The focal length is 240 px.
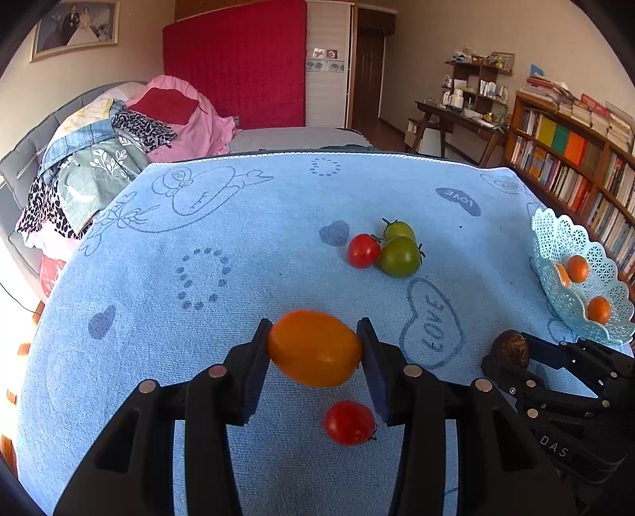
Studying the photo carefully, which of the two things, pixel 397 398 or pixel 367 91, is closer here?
pixel 397 398

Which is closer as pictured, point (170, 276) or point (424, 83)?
point (170, 276)

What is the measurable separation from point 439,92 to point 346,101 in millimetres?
1246

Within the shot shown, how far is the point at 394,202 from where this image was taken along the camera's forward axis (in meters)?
0.28

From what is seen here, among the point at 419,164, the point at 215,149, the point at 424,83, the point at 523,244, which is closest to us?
the point at 523,244

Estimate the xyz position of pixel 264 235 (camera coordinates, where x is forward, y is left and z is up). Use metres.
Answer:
(0.226, 0.048, 0.025)

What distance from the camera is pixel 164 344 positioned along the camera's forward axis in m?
0.14

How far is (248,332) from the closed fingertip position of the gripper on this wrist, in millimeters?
53

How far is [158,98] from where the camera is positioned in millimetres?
1094

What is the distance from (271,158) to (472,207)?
0.32 meters

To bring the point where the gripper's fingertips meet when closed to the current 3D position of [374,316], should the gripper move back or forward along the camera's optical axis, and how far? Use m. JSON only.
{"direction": "forward", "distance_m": 0.043}

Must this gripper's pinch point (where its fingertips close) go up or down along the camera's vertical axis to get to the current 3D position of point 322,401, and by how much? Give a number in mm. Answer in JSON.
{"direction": "down", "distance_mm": 47}

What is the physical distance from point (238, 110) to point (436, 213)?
289.2cm

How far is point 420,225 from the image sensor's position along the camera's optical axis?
0.25 metres

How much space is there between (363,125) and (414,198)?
423.6cm

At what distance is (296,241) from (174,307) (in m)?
0.12

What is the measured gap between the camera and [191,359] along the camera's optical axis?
0.14 metres

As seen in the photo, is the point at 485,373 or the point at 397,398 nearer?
the point at 397,398

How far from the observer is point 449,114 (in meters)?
1.54

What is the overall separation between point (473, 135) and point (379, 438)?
2.66m

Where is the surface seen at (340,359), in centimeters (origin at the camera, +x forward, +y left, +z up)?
(9.7, -1.1, -4.1)

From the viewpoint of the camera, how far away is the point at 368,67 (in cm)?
382.7

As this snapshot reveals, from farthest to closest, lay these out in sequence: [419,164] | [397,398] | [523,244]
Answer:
[419,164], [523,244], [397,398]

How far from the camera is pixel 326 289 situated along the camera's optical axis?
18.8 centimetres

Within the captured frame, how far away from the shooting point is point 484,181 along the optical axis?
0.37 m

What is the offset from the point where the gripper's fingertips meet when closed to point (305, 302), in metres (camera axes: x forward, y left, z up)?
(0.047, 0.007, 0.005)

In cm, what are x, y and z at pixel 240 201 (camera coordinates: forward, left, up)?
(26.4, 8.5, 6.9)
